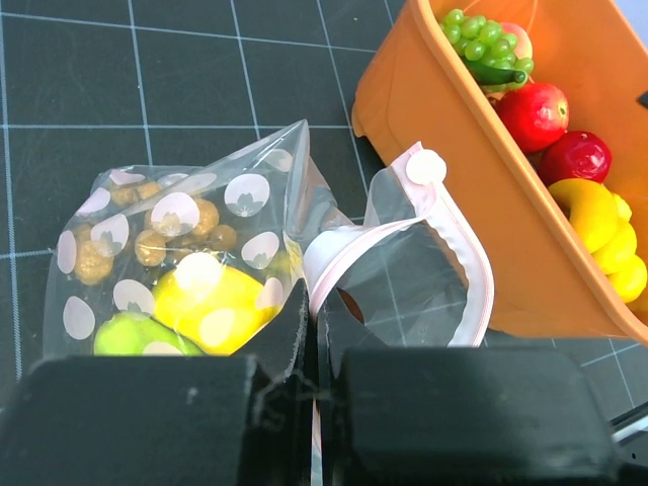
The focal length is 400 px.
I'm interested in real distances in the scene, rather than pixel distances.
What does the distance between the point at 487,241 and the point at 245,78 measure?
29.1cm

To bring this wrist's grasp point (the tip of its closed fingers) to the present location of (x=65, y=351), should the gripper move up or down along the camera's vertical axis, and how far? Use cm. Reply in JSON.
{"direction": "down", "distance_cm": 5.9}

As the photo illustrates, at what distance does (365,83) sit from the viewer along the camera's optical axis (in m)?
0.394

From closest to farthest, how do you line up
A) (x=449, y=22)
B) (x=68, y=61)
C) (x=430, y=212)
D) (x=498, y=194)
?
(x=430, y=212) → (x=498, y=194) → (x=68, y=61) → (x=449, y=22)

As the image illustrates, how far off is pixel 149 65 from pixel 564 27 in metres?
0.447

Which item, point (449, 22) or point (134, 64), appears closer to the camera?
point (134, 64)

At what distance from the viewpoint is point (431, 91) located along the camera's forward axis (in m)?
0.321

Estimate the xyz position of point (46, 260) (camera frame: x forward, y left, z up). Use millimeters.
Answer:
(300, 213, -12)

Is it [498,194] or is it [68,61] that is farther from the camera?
[68,61]

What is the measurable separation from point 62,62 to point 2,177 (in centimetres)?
11.7

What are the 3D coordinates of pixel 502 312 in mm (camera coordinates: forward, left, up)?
(396, -178, -67)

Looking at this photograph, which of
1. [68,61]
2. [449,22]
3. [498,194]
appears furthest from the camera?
[449,22]

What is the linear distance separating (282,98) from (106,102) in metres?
0.169

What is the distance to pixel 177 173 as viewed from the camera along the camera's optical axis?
0.350 meters

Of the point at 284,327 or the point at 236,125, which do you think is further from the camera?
the point at 236,125

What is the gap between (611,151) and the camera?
1.500 feet

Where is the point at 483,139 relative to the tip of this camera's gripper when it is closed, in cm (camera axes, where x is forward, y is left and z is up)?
(15.4, -12.5, 9.9)

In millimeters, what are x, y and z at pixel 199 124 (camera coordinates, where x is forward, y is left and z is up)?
(379, 119, 116)

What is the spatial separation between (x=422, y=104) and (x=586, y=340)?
38.8 centimetres

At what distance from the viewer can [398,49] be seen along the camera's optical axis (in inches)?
13.14

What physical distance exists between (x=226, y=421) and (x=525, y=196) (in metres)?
0.315

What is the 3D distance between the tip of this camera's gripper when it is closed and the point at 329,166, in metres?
0.291

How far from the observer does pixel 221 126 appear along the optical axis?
387 mm

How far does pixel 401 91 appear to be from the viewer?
0.350 m

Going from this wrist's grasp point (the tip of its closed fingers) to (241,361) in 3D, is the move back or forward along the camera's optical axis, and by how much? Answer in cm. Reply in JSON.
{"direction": "back", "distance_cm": 11.1}

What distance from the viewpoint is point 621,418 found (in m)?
0.487

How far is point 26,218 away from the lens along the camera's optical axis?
30.2 cm
